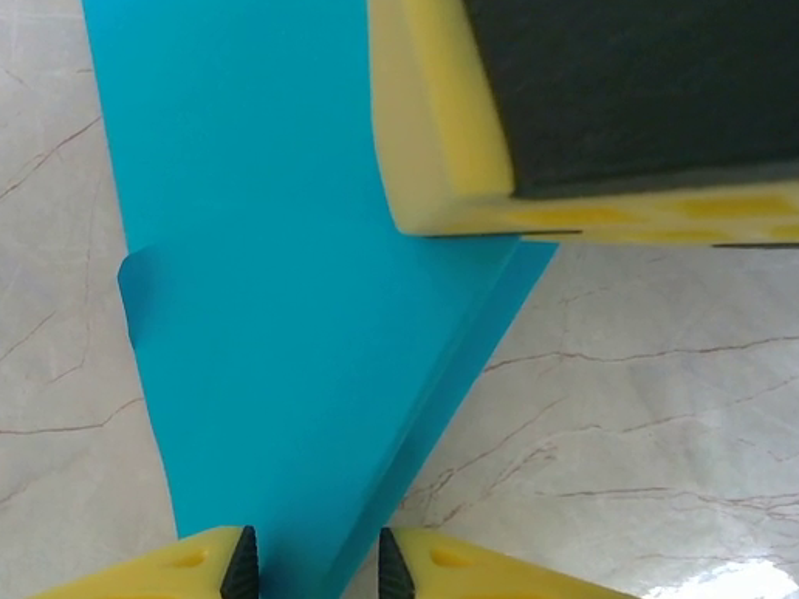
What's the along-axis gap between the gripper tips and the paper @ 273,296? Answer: 0.026m from the fingertips.
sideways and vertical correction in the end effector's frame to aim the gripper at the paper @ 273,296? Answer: It's 0.007m to the left and 0.032m up in the gripper's frame.
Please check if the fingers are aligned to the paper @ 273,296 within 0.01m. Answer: no
